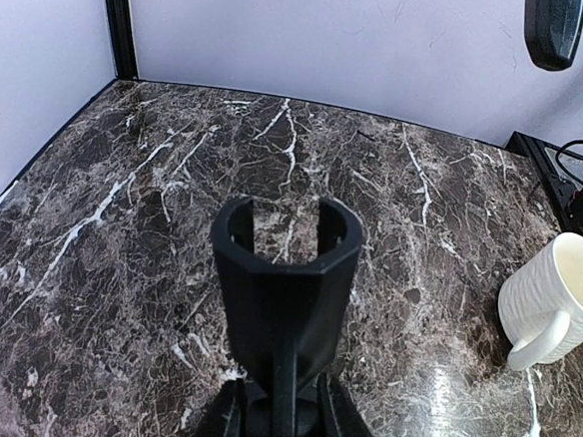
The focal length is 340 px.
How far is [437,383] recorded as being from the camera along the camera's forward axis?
238mm

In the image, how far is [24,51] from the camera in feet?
1.012

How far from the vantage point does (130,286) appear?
26.6cm

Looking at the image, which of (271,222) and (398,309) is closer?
(398,309)

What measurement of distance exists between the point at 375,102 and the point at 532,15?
483 millimetres

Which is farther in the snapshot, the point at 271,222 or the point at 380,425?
the point at 271,222

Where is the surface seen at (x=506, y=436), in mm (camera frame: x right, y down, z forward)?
(180, 179, 205)

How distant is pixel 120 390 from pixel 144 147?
11.16 inches

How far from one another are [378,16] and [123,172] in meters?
0.414

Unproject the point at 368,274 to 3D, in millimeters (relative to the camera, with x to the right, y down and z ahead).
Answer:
(70, 51, 301)

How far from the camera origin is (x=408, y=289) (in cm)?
29.4

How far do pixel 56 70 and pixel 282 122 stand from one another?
342mm

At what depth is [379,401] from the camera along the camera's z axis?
0.227 meters

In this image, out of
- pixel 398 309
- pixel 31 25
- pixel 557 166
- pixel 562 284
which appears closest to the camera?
pixel 562 284

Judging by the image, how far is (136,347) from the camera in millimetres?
232

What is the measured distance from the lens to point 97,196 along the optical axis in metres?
0.326

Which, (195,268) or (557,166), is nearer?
(195,268)

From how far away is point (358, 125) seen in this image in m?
0.457

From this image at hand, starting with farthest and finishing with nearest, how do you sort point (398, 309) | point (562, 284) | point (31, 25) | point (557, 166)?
point (557, 166) → point (31, 25) → point (398, 309) → point (562, 284)

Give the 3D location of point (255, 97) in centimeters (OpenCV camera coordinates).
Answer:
(-5.3, -17.8, 48.0)

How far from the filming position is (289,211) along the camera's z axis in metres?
0.341

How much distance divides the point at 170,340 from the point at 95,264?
0.104m

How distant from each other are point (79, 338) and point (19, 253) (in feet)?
0.409
